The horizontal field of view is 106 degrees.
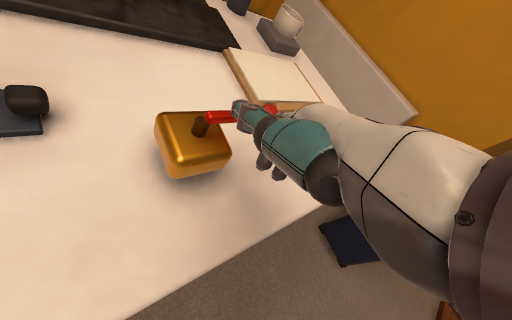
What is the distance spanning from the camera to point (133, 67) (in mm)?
328

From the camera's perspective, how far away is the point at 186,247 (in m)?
0.231

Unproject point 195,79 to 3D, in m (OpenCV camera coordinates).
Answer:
(-0.120, -0.160, 0.388)

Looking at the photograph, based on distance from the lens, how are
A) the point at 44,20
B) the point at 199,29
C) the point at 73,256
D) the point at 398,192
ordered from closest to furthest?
1. the point at 398,192
2. the point at 73,256
3. the point at 44,20
4. the point at 199,29

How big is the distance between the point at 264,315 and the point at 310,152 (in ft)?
3.495

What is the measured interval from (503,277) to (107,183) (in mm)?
288

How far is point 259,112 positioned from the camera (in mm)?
161

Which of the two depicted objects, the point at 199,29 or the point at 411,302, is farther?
the point at 411,302

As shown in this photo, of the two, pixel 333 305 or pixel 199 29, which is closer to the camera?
pixel 199 29

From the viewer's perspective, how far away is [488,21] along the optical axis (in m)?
1.194

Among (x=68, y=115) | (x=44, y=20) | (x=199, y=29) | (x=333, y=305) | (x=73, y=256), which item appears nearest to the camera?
(x=73, y=256)

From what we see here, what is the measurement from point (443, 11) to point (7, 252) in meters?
2.173

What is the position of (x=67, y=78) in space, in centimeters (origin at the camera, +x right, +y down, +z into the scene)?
(-25.4, -11.0, 26.4)

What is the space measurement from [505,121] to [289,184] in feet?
5.667

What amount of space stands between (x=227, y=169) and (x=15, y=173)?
0.743 feet

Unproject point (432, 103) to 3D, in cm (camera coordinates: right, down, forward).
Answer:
(130.7, -41.8, 144.8)

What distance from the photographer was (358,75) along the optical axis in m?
1.639

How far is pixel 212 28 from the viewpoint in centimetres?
48.3

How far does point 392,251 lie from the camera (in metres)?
0.066

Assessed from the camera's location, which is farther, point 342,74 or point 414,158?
point 342,74

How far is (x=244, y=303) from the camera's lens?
2.874 ft

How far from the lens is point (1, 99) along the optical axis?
208mm

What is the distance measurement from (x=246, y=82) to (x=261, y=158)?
0.290 m
